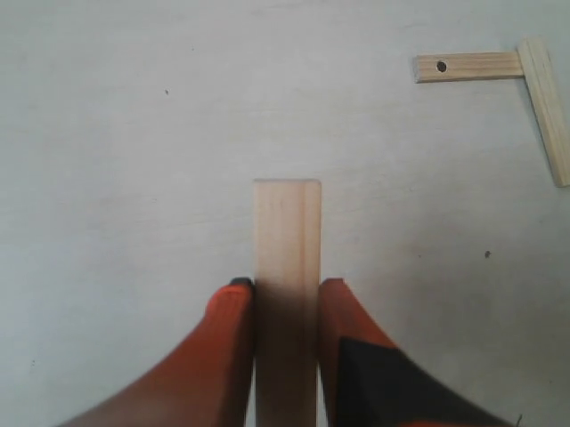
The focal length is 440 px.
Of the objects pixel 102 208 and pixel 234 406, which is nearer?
pixel 234 406

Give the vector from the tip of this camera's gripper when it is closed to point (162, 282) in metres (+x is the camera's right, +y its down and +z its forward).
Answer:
(-0.073, 0.020, 0.138)

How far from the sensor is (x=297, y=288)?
0.360ft

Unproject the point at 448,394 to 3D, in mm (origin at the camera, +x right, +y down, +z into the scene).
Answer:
(25, 30, 66)

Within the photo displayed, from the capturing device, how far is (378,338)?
0.09 m

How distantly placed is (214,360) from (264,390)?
0.038ft

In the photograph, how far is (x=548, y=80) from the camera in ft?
1.11

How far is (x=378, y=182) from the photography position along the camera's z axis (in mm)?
301

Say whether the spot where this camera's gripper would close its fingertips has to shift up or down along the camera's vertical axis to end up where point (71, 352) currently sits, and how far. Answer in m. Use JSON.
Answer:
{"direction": "down", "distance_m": 0.055}

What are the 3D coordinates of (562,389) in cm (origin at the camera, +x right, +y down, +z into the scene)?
(19.6, 13.7, 31.0)

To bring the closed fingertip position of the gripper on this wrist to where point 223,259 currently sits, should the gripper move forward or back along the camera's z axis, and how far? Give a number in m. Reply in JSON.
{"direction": "forward", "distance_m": 0.149}

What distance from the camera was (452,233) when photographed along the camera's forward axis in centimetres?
30.8

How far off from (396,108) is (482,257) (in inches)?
4.78

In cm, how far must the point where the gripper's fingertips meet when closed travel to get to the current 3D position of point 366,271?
17.9

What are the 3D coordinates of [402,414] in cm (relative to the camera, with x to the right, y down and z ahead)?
(1.6, 3.0, 6.1)

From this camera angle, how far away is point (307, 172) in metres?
0.29

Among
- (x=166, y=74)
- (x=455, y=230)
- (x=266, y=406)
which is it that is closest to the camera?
(x=266, y=406)

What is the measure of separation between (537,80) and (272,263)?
318 millimetres

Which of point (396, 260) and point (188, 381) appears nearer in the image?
point (188, 381)

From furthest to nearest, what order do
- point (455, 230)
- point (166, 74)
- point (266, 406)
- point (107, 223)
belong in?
1. point (455, 230)
2. point (166, 74)
3. point (107, 223)
4. point (266, 406)

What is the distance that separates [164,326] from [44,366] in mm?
64

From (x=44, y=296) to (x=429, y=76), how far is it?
284 millimetres

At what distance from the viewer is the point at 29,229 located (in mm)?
246

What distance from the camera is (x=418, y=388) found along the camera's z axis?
0.07 meters

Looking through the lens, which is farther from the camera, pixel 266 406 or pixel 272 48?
pixel 272 48

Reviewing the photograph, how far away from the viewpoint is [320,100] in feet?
0.98

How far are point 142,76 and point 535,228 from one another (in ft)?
0.97
